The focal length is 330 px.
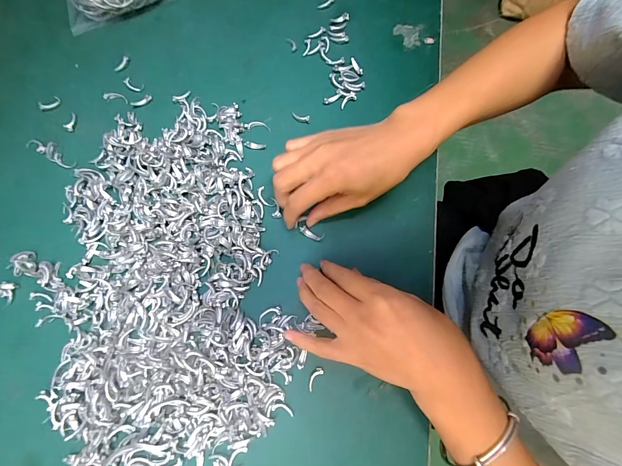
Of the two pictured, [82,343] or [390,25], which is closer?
[82,343]

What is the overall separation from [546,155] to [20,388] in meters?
1.43

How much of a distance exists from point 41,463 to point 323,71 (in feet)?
1.42

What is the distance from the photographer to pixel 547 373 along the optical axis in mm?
208

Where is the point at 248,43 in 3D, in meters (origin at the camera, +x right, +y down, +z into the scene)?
(-0.071, -0.218, 0.377)

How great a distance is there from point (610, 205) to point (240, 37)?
38.2 centimetres

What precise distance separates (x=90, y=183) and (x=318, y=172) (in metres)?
0.23

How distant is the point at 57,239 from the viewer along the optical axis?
310 mm

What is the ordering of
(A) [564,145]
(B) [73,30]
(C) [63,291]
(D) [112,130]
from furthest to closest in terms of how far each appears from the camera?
(A) [564,145], (B) [73,30], (D) [112,130], (C) [63,291]

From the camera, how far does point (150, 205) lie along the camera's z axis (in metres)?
0.31

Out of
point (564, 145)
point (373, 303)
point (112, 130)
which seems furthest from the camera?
point (564, 145)

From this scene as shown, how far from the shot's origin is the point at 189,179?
1.037ft

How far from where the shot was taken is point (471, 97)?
27.7cm

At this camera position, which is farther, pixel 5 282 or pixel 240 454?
pixel 5 282

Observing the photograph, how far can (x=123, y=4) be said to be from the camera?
1.206ft

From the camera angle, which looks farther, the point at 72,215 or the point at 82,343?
the point at 72,215

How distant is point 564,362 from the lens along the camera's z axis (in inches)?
7.67

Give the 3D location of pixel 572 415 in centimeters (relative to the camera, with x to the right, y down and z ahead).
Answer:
(15.8, 11.0, 19.8)

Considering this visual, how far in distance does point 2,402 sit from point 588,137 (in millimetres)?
1519

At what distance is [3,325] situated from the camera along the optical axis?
0.29 m

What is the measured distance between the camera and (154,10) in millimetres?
391

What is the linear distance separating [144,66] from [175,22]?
0.227ft

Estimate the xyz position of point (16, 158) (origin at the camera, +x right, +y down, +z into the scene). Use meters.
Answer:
(-0.299, -0.076, 0.334)
